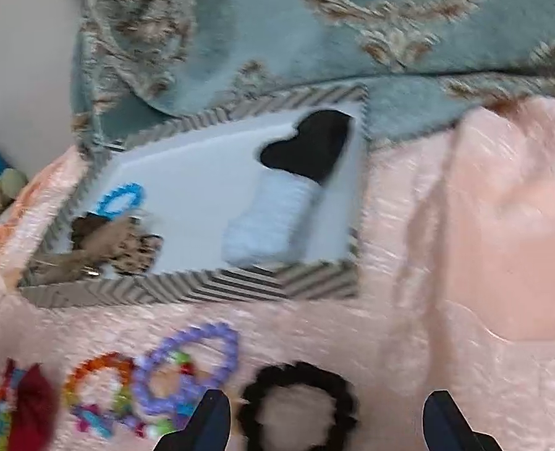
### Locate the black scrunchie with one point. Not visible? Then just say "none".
[298, 429]

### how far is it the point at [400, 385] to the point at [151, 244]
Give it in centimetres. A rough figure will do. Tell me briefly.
Roughly 23 cm.

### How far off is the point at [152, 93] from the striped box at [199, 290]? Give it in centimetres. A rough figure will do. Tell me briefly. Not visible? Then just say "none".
Estimated: 35 cm.

